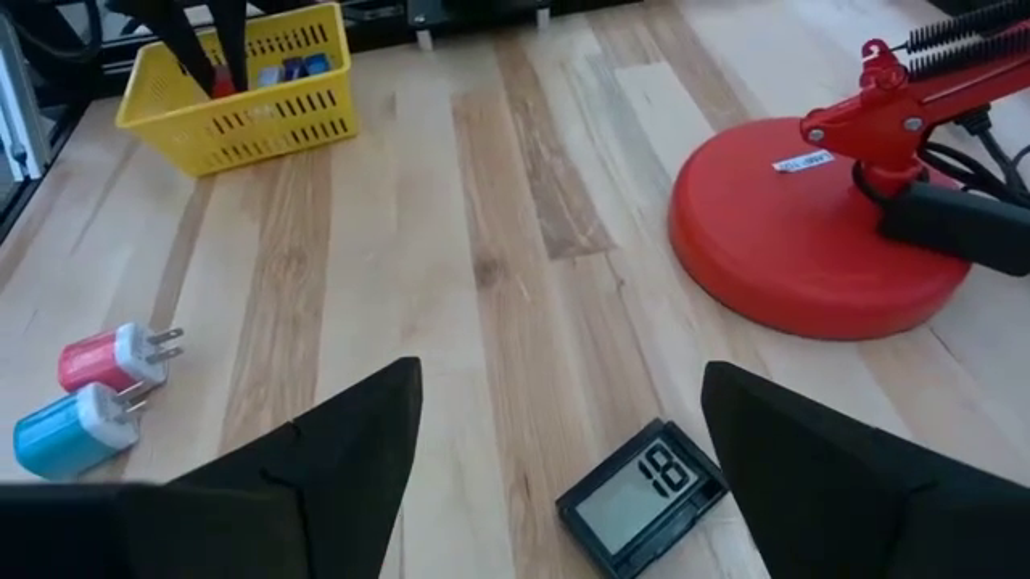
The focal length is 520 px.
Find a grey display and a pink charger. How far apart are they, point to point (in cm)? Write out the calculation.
Grey display: pixel (644, 500), depth: about 20.4 cm
Pink charger: pixel (113, 359), depth: about 25.1 cm
Difference across the image: about 25.1 cm
Depth difference = 25.1 - 20.4 = 4.7 cm
Total distance = sqrt(difference across the image^2 + depth difference^2) = sqrt(25.1^2 + 4.7^2) = 25.5 cm
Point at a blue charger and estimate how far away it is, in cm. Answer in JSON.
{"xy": [73, 433], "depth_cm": 23.1}
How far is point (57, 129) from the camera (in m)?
0.439
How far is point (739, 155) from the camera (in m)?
0.298
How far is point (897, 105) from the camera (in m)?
0.223
